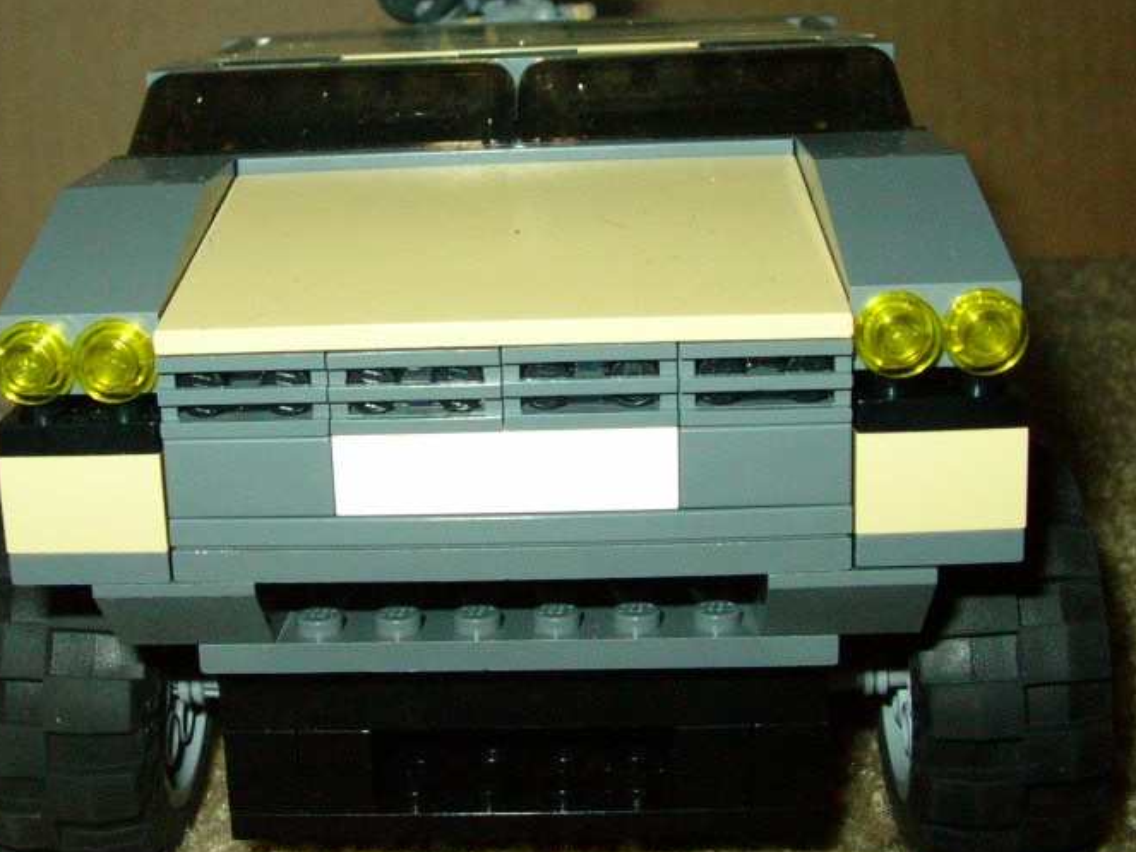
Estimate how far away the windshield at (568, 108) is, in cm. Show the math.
Opposite edges: (136, 117), (901, 88)
Real span ≈ 9.5 cm
Span in pixels = √((901 - 136)² + (117 - 88)²) = 766 px
Focal length ≈ 1820 px
Distance from the camera = focal length · real span / span in pixels = 1820 · 9.5 / 766 = 22.6 cm
